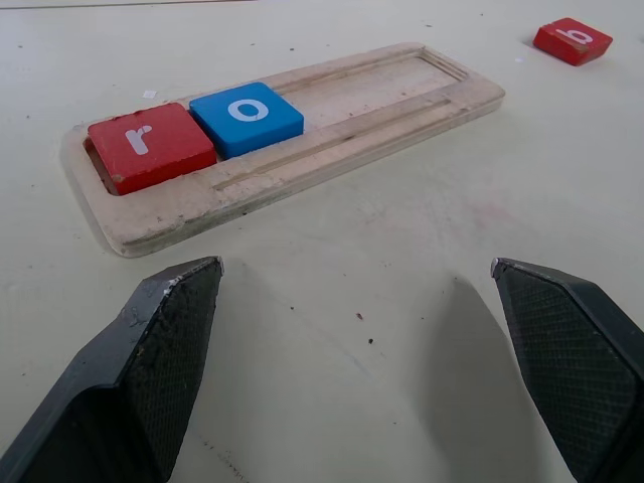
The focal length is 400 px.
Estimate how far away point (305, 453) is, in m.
0.082
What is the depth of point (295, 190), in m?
0.132
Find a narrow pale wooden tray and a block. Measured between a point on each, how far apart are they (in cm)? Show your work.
Narrow pale wooden tray: at (369, 105), depth ≈ 17.0 cm
Block: at (247, 118), depth ≈ 14.1 cm
Gap across the image ≈ 4.9 cm
Depth gap = 17.0 - 14.1 = 2.9 cm
Total distance = √(gap across the image² + depth gap²) = √(4.9² + 2.9²) = 5.7 cm
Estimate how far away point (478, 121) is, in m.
0.169
